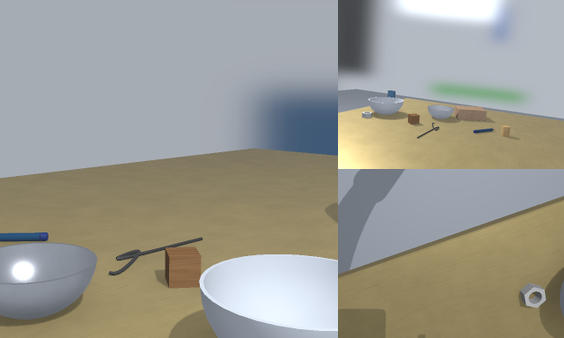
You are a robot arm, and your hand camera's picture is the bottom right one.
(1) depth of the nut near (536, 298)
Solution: Depth: 367 mm.
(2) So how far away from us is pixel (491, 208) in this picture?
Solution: About 1013 mm.
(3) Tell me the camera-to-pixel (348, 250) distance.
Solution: Roughly 988 mm.
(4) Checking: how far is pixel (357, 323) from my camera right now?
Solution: It's about 351 mm away.
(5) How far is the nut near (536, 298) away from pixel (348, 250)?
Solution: Roughly 868 mm in a straight line.
